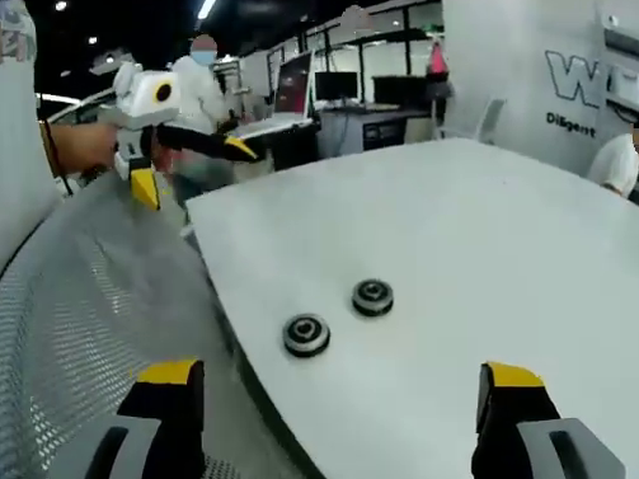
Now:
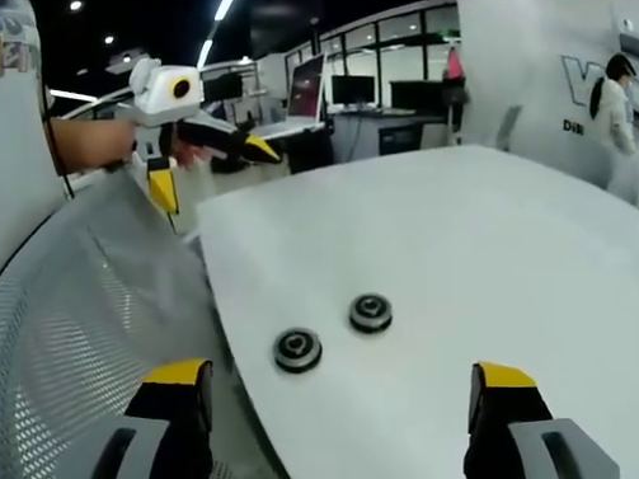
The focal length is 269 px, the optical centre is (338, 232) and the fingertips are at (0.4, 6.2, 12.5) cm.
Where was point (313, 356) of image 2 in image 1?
[322, 341]
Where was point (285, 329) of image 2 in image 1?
[293, 315]
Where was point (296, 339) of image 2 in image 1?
[305, 325]
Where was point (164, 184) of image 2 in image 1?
[146, 183]
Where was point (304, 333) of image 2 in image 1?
[312, 318]
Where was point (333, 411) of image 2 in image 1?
[346, 392]
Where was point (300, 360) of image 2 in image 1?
[309, 344]
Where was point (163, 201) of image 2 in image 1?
[146, 198]
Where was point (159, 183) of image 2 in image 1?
[141, 182]
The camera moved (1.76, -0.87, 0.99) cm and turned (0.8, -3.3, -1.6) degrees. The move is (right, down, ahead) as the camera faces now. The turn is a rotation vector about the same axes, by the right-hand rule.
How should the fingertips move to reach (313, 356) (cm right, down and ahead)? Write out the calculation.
Same point in image 1: (322, 341)
Lens distortion: too large to triangulate
Depth by eye ≈ 20.9 cm
Right of the camera ≈ -2.1 cm
Down from the camera ≈ 10.5 cm
From the fingertips = (right, down, depth) - fingertips = (-2.1, 10.5, 20.9) - (0.4, 6.2, 12.5) = (-2.5, 4.3, 8.4) cm
Between the fingers? no
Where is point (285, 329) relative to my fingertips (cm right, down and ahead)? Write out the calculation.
Same point in image 1: (293, 315)
Lens distortion: too large to triangulate
Depth by eye ≈ 25.9 cm
Right of the camera ≈ -5.5 cm
Down from the camera ≈ 10.0 cm
From the fingertips = (right, down, depth) - fingertips = (-5.5, 10.0, 25.9) - (0.4, 6.2, 12.5) = (-5.9, 3.8, 13.4) cm
Between the fingers? no
